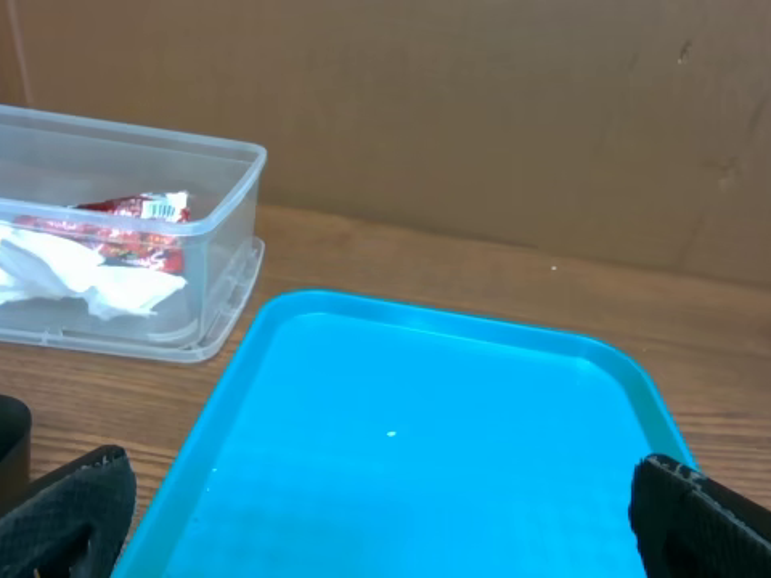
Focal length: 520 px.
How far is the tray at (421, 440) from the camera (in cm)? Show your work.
Physical size ≈ 30.8 cm
Edges: (191, 434), (678, 434)
Size in the image = 678 − 191 = 487 px
Depth = focal length × physical size ÷ size in the image = 520 × 30.8 ÷ 487 = 32.9 cm
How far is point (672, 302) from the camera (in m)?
0.551
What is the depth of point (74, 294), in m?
0.347
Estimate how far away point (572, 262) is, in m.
0.600
